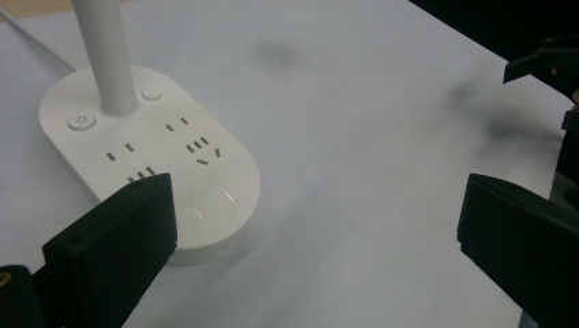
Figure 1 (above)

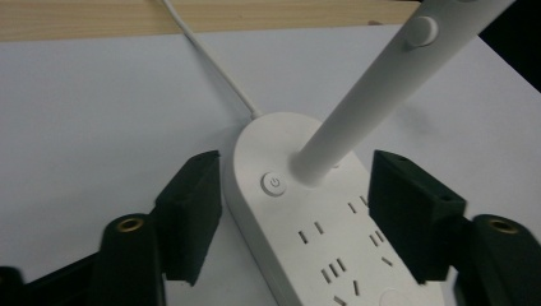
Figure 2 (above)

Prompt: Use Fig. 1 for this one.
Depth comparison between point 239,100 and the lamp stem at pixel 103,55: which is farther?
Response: Point 239,100

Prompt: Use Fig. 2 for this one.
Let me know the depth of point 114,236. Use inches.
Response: About 2.4 in

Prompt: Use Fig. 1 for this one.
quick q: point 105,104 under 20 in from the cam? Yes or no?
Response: Yes

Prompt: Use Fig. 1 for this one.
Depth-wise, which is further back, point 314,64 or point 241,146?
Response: Point 314,64

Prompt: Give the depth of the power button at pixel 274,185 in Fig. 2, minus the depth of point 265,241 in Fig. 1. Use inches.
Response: -2.0 in

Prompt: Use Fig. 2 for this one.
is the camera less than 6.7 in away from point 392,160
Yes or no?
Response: Yes

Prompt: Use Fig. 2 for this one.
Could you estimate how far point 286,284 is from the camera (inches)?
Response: About 5.9 in

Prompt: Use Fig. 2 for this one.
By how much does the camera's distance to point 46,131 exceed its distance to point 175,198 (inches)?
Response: About 4.1 in

